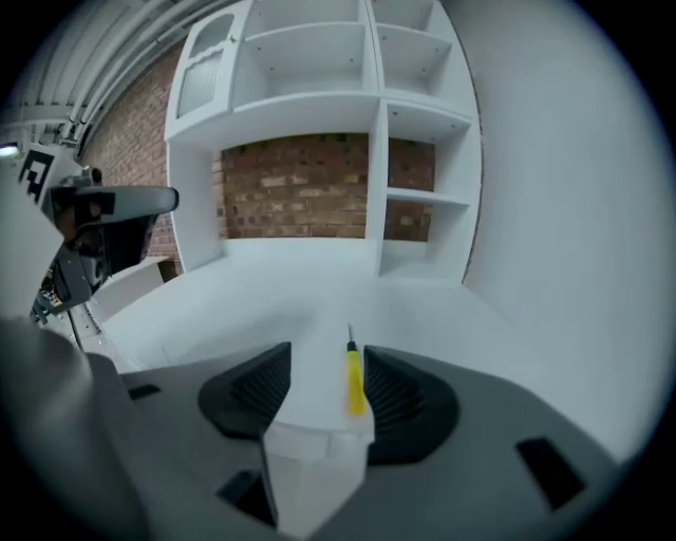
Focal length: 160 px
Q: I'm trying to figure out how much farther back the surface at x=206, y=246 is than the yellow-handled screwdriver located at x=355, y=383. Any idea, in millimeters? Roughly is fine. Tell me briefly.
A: I'd say 428 millimeters.
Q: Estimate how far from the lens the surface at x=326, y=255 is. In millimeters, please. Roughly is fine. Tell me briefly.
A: The surface at x=326, y=255 sits about 662 millimeters away.
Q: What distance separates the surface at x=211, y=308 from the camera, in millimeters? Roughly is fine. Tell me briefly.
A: 326 millimeters, roughly.
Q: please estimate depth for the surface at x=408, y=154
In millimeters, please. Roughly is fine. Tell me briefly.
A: Approximately 558 millimeters.
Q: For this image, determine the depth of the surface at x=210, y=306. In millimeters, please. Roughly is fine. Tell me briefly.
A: Approximately 330 millimeters.
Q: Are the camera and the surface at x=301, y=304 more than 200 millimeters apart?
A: Yes
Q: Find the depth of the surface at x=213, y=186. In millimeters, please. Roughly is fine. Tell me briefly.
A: 654 millimeters or so.
